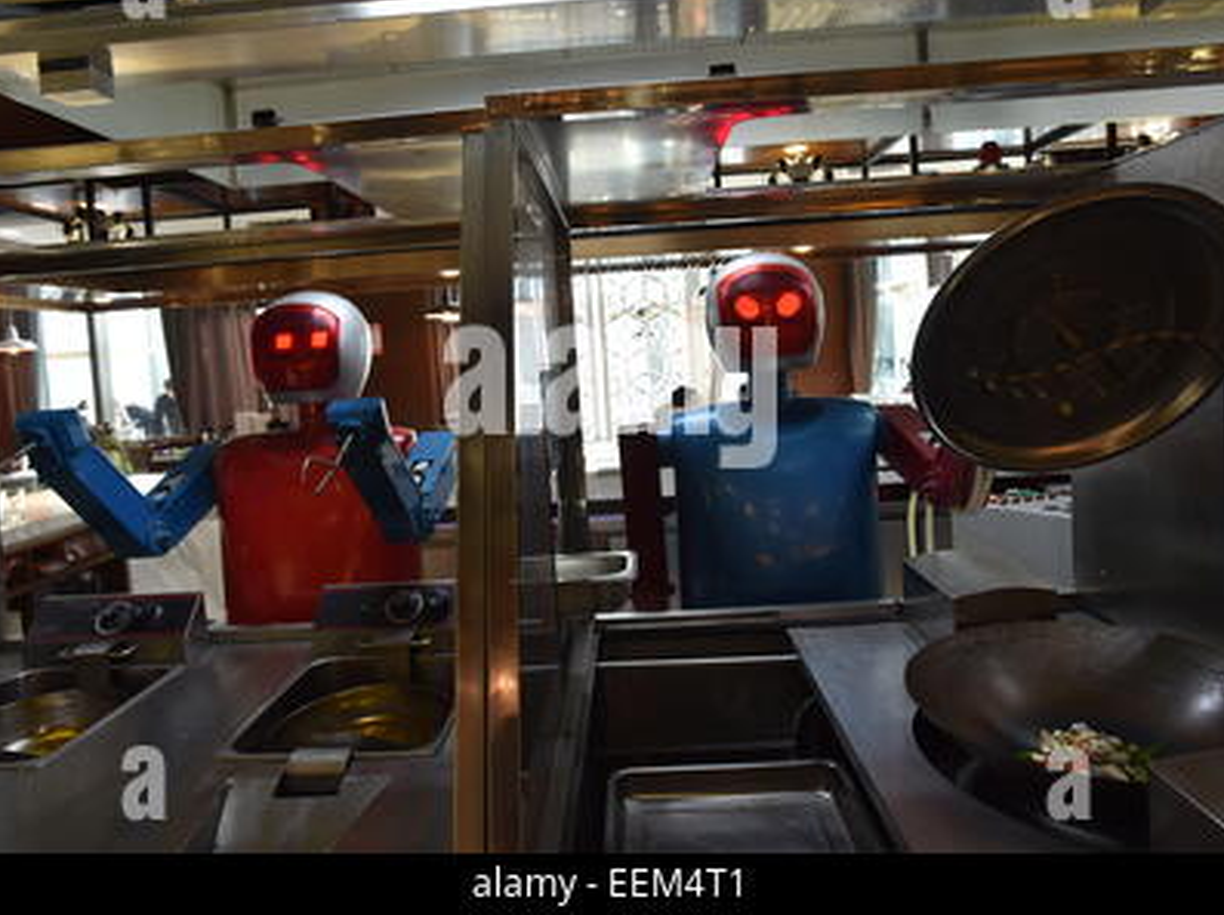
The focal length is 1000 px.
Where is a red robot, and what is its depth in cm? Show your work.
Location: (279, 475)
Endpoints: (50, 485), (451, 454)
Span in pixels = √((451 - 50)² + (485 - 454)²) = 402 px
Actual span ≈ 82.3 cm
Depth = focal length × actual span / span in pixels = 1000 × 82.3 / 402 = 204.7 cm
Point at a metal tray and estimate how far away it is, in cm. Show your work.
Location: (729, 808)
Endpoints: (608, 811), (840, 808)
Span in pixels = √((840 - 608)² + (811 - 808)²) = 232 px
Actual span ≈ 29.1 cm
Depth = focal length × actual span / span in pixels = 1000 × 29.1 / 232 = 125.4 cm
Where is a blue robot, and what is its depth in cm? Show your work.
Location: (796, 482)
Endpoints: (753, 605), (806, 266)
Span in pixels = √((806 - 753)² + (605 - 266)²) = 343 px
Actual span ≈ 69.6 cm
Depth = focal length × actual span / span in pixels = 1000 × 69.6 / 343 = 202.9 cm
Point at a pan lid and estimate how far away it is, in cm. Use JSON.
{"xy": [1086, 328], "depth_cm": 130.1}
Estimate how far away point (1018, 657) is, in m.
1.305
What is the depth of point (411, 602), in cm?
163.2
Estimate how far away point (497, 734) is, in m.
0.842
